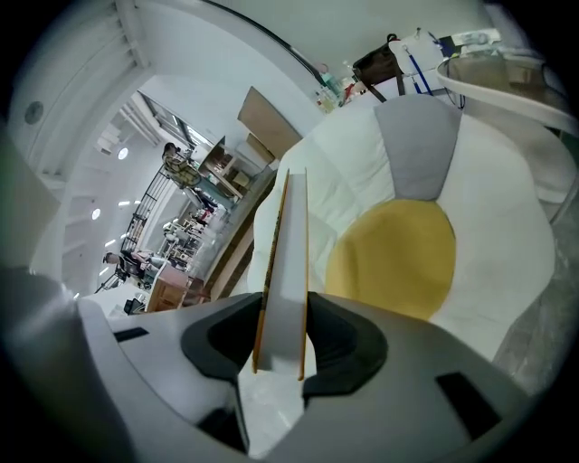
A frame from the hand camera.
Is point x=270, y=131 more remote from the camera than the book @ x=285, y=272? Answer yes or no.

Yes.

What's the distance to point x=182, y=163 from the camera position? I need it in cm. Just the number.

170.3

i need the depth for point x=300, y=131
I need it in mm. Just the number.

1143

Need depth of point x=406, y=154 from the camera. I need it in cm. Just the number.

29.2

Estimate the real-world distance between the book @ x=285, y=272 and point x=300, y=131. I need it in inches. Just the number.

56.0

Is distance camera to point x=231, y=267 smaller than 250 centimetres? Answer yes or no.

Yes.

